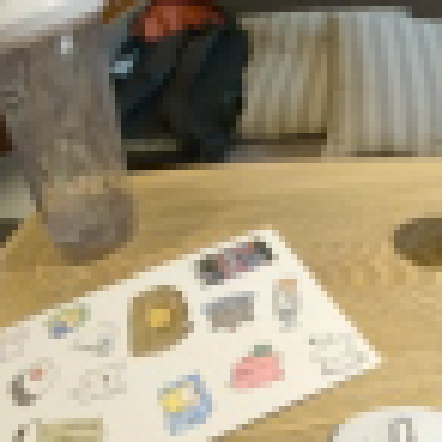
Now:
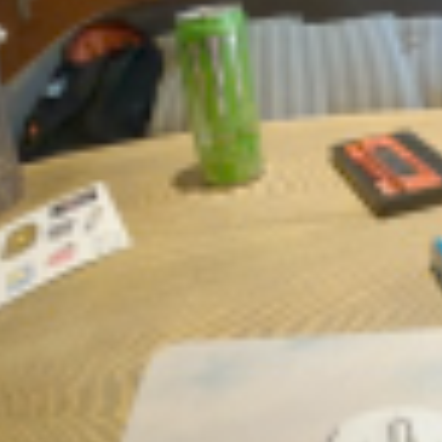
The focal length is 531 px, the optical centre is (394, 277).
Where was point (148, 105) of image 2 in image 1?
[239, 95]
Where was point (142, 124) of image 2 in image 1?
[233, 115]
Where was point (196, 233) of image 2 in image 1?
out of view
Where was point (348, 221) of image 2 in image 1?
out of view
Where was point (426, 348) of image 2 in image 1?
out of view
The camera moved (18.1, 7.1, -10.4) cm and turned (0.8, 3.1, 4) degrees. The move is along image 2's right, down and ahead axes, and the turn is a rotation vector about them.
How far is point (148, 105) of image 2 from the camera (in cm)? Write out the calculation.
In image 1: (239, 95)
Lens distortion: too large to triangulate
Depth ≈ 115.3 cm
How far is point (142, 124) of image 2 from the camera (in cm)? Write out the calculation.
In image 1: (233, 115)
Lens distortion: too large to triangulate
Depth ≈ 112.2 cm
